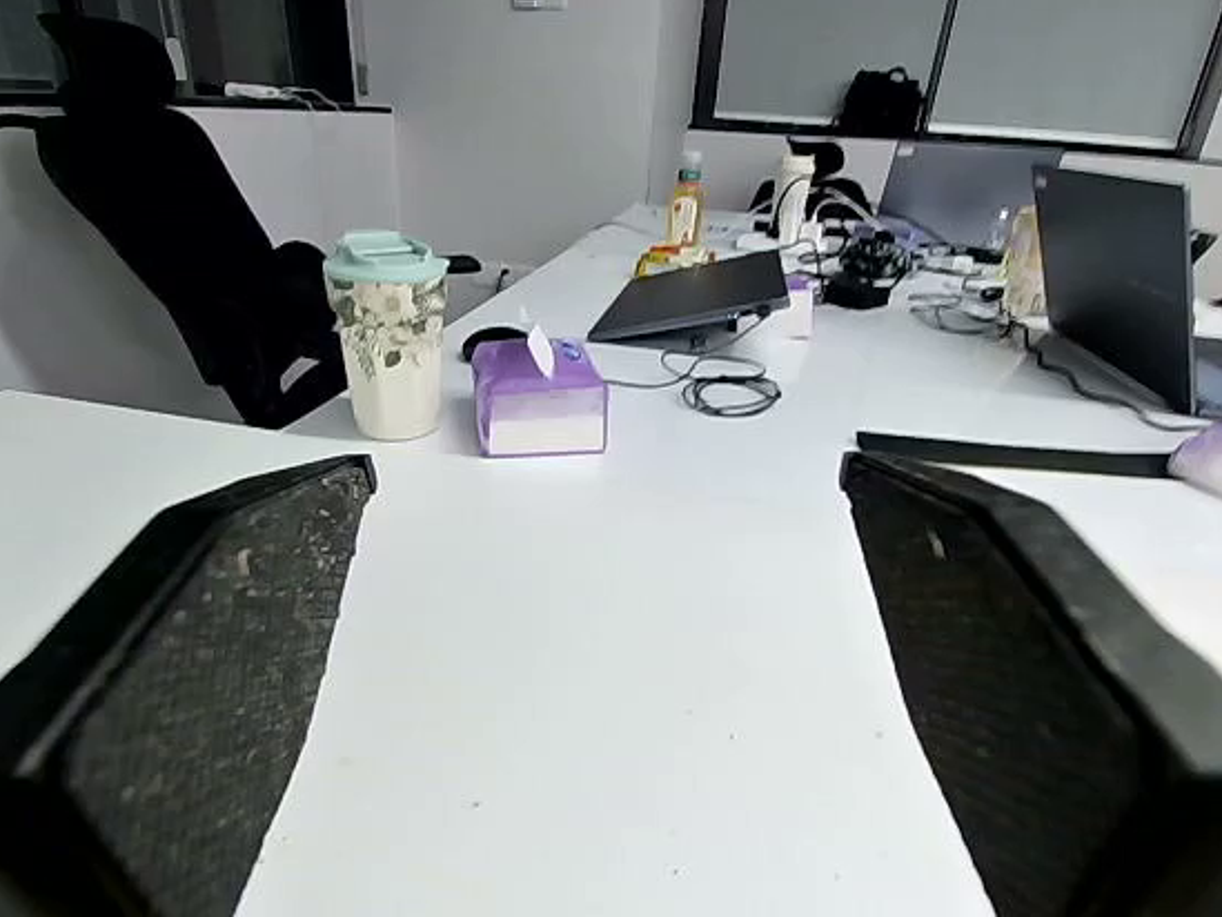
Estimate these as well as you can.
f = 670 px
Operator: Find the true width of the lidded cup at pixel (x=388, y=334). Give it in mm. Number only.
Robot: 72
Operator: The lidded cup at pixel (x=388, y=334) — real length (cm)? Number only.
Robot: 15.9
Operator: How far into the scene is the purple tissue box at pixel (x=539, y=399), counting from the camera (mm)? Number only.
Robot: 514
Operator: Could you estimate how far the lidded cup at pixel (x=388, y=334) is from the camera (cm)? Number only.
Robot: 49.4
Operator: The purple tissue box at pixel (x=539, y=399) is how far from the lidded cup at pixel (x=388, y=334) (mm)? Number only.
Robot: 121
